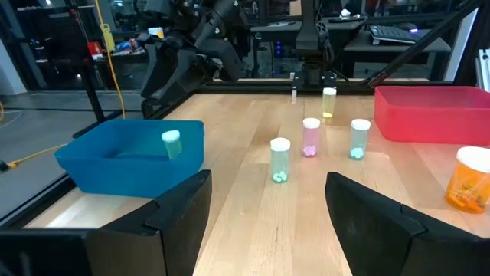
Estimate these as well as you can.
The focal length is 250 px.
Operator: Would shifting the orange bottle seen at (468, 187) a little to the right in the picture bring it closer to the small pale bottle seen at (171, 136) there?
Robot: no
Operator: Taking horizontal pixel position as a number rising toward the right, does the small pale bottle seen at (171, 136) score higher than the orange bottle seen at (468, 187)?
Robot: no
